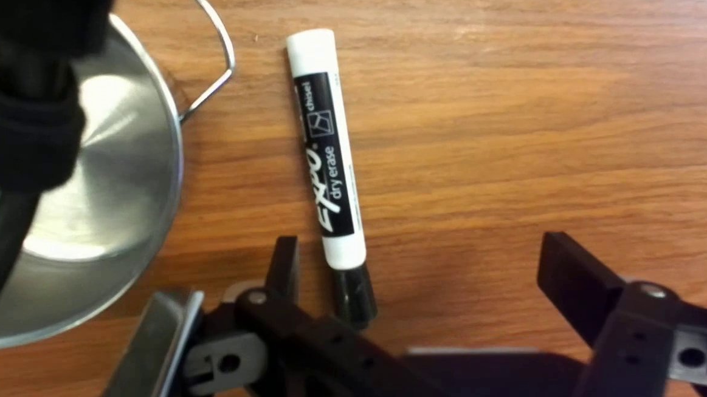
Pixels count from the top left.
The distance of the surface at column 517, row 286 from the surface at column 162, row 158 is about 16.4 cm.
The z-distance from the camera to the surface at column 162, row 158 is 17.0 cm.
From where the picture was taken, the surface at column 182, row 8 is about 16.5 cm away.
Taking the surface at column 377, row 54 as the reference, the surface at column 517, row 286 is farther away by 2.8 cm.
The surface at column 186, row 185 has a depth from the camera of 17.5 cm.
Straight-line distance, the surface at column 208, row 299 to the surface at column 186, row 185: 4.8 cm.
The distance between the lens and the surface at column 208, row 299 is 18.3 cm.
